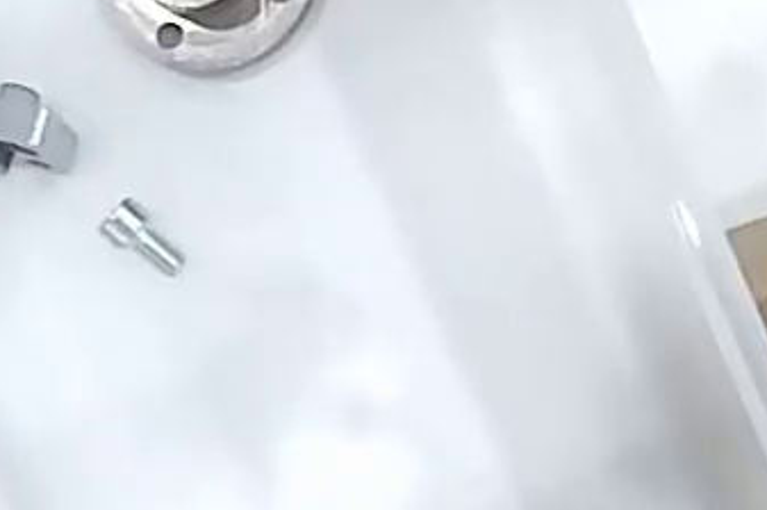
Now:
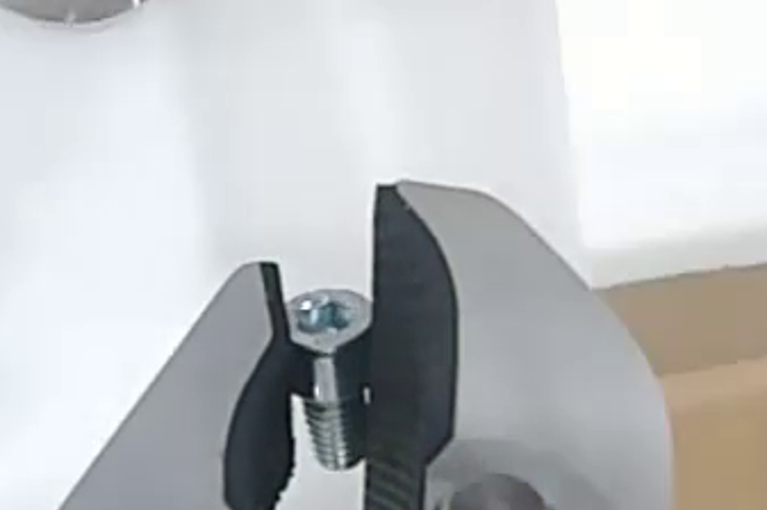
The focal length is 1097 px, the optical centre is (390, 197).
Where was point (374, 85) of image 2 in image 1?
[507, 60]
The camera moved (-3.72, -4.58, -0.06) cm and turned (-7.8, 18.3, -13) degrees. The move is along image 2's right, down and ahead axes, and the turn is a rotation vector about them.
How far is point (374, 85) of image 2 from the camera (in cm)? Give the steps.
Same point in image 1: (507, 60)
Lens distortion: small
Corrected for the turn = (507, 60) rotated by (7.8, -18.3, 13) degrees = (201, -107)
Disparity in y = -107 - 85 = -192 px
Pixels from centre = -107 - 197 = -304 px
Depth = (focal length * move down - pixels from centre * move ahead) / disparity = (1097 * (-4.58) - (-304) * (-0.06)) / (-192) = (-5024.26 - 18.24) / (-192) = -5042.5 / (-192) = 26.3 cm
